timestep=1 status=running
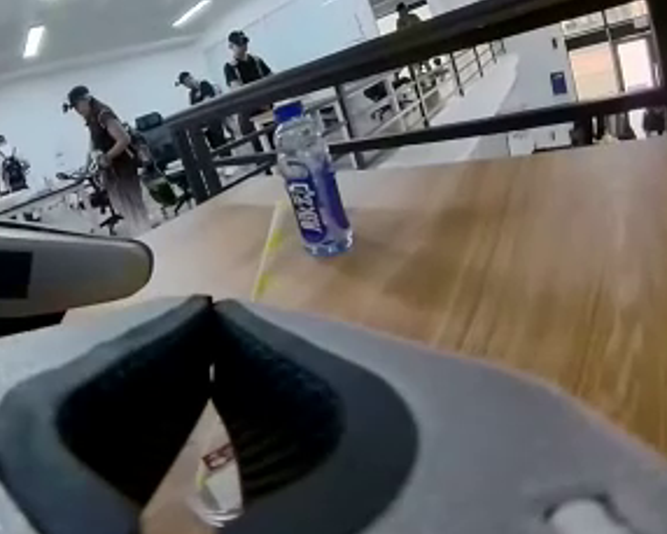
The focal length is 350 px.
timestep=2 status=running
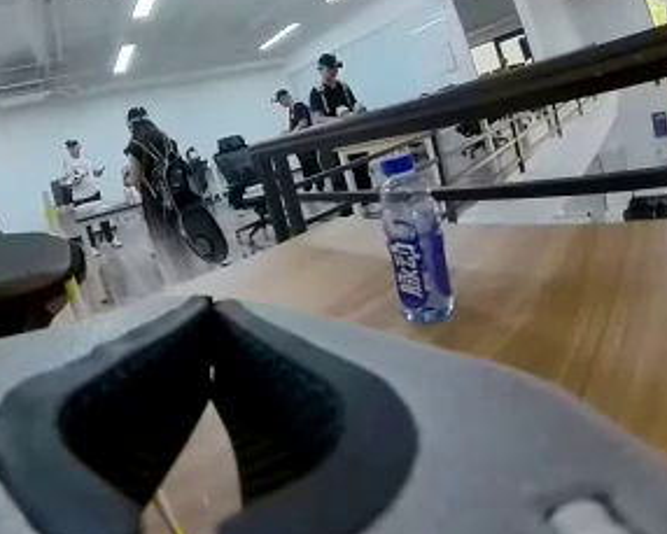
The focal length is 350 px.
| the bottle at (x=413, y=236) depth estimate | 44 cm. |
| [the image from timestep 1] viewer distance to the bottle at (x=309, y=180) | 44 cm. |
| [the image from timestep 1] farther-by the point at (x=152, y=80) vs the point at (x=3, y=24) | 180 cm. |
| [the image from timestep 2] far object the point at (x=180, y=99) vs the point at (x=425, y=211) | The point at (x=180, y=99). |
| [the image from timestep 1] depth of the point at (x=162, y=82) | 432 cm. |
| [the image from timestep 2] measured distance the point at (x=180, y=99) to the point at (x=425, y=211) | 497 cm. |
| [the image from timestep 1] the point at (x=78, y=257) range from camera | 12 cm. |
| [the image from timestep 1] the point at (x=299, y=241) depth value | 58 cm. |
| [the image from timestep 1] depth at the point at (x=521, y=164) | 59 cm. |
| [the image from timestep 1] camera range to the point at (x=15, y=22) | 247 cm. |
